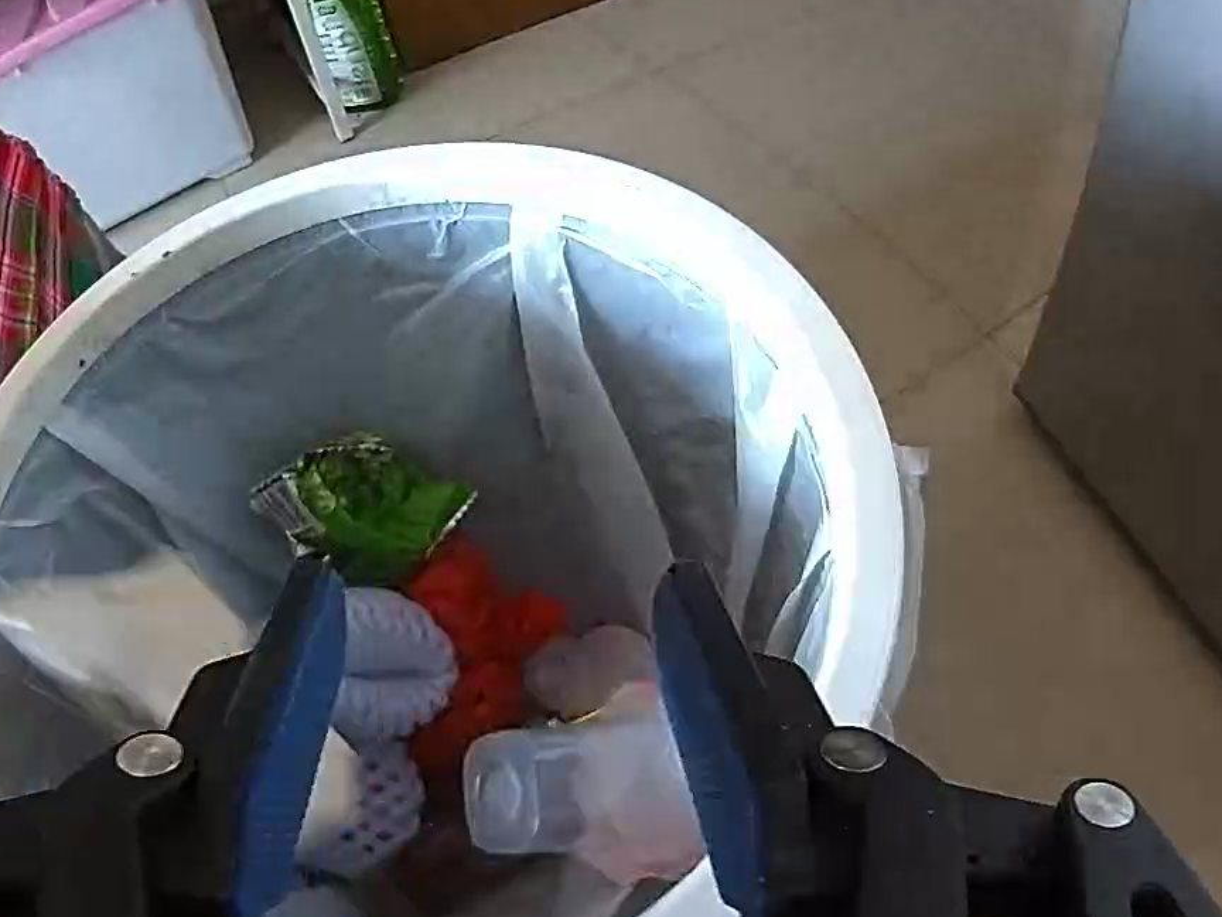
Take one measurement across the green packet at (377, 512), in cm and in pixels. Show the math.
True span ≈ 5.4 cm
Edges: (300, 459), (431, 550)
Span in the image = √((431 − 300)² + (550 − 459)²) = 160 px
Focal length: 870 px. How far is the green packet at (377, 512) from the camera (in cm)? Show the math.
Depth = focal length × true span / span in the image = 870 × 5.4 / 160 = 29.4 cm
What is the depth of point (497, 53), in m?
1.217
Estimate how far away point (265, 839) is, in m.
0.073
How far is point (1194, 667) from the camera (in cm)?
48.2
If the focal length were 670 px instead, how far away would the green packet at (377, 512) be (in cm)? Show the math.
Depth = focal length × true span / span in the image = 670 × 5.4 / 160 = 22.6 cm
